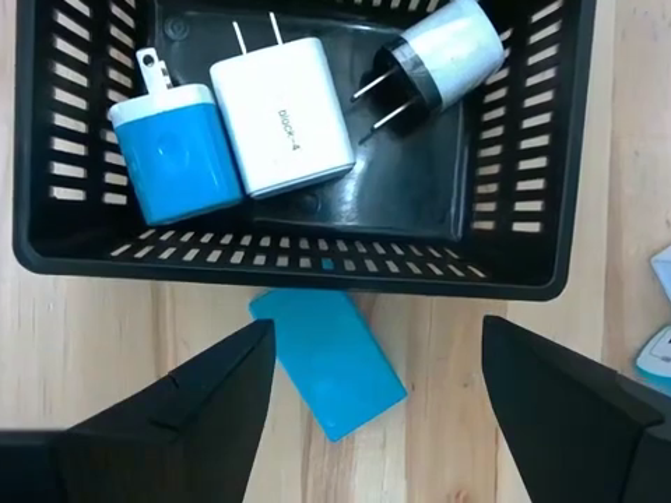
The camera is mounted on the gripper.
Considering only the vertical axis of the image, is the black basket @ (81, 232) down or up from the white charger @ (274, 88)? down
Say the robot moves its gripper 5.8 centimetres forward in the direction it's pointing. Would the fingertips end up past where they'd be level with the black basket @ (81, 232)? yes
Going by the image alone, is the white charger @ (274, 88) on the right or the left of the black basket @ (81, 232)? right
